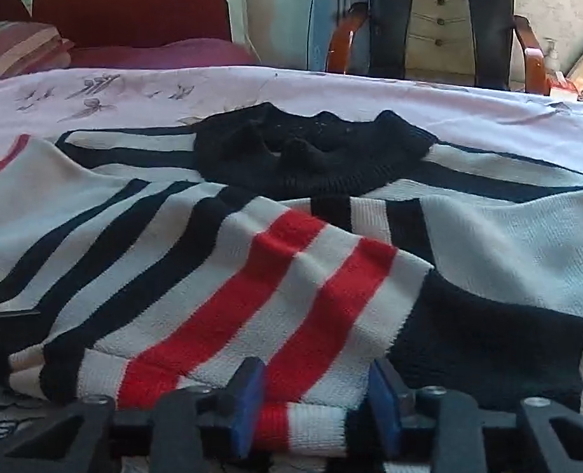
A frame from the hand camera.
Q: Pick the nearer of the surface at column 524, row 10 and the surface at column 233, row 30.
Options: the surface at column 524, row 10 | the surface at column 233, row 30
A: the surface at column 524, row 10
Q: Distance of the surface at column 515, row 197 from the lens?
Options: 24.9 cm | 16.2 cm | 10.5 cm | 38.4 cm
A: 24.9 cm
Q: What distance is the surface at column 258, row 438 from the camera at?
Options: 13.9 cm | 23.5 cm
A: 13.9 cm
